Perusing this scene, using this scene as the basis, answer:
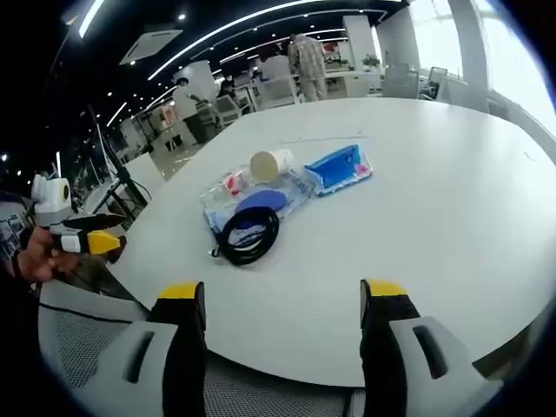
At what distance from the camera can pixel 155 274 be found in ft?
0.96

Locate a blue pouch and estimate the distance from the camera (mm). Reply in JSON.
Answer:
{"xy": [257, 205], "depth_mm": 349}

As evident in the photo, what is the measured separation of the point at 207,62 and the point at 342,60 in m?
3.75

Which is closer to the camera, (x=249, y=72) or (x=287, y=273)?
(x=287, y=273)

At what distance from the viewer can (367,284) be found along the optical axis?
0.305 feet

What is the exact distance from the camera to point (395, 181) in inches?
12.26

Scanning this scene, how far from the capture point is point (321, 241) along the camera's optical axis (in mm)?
266

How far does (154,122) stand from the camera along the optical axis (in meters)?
4.23

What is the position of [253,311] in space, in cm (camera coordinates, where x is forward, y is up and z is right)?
(20.9, -13.8, -3.6)

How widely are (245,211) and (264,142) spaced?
368 mm

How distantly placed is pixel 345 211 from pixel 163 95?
6.29m

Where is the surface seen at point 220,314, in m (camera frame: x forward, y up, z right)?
(0.214, -0.151, -0.085)

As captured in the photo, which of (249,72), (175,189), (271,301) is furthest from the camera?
(249,72)

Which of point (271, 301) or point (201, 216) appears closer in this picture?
point (271, 301)

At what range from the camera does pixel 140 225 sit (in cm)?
46.1

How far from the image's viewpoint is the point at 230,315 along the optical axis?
210 mm

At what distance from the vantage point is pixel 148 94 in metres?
3.88

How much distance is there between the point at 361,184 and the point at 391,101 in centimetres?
77.0
